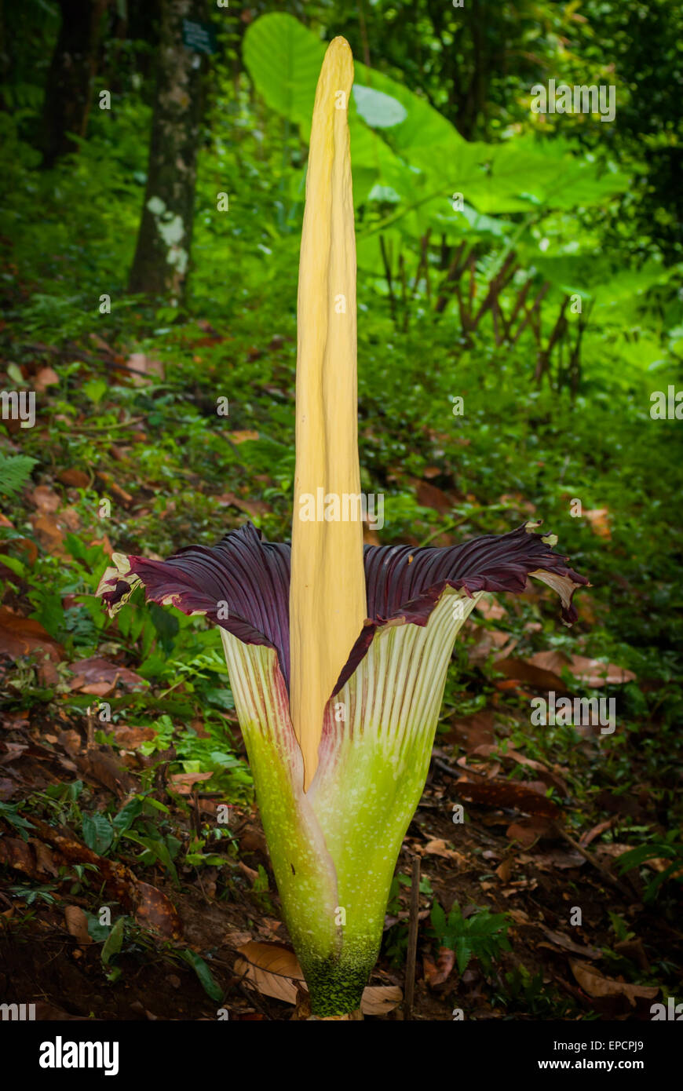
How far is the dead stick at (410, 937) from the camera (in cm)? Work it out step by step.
Endpoints: (417, 857), (406, 1020)
Actual size ≈ 30.1 cm
Apparent size = √((417 - 406)² + (1020 - 857)²) = 163 px
Focal length ≈ 910 px
Distance from the camera = focal length × actual size / apparent size = 910 × 30.1 / 163 = 168.0 cm
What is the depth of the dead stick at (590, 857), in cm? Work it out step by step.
Endpoints: (555, 827), (633, 899)
Actual size ≈ 28.3 cm
Apparent size = √((633 - 555)² + (899 - 827)²) = 106 px
Distance from the camera = focal length × actual size / apparent size = 910 × 28.3 / 106 = 243.0 cm
